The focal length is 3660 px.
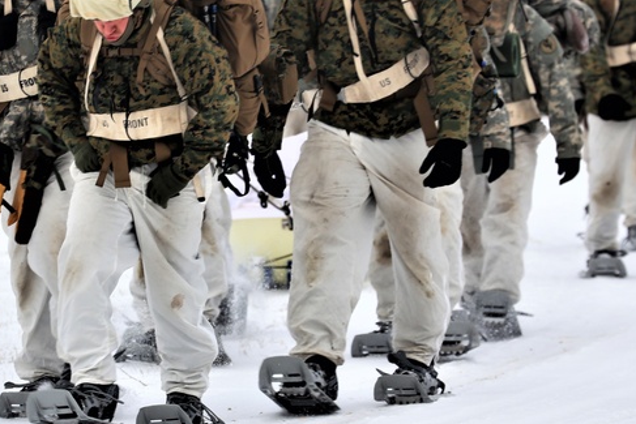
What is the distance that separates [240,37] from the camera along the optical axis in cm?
1441

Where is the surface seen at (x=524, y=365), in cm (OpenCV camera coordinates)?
(102, 76, 1807)

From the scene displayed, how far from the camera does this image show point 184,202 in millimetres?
14491

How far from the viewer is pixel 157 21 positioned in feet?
46.0

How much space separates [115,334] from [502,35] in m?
5.03

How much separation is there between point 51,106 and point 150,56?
57 cm

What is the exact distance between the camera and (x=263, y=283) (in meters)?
22.2

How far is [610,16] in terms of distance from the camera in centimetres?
2373

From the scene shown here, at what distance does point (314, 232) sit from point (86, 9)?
2099 millimetres

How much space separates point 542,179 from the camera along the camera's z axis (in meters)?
34.7

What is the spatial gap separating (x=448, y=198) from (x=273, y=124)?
2.80m

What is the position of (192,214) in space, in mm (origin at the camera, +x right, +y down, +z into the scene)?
(-499, 11, 14563)

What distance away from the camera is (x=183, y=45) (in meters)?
14.0

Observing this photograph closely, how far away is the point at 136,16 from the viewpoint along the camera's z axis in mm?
14023

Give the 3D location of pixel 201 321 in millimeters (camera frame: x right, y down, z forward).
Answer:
(-471, 445, 14836)

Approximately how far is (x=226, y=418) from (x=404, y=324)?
3.29 ft

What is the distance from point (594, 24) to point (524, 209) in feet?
8.05

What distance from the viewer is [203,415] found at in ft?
47.9
